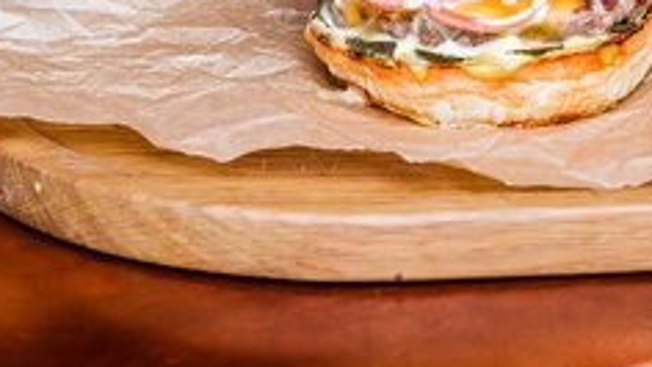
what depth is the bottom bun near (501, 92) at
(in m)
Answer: 1.48
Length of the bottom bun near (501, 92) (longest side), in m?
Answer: 0.09
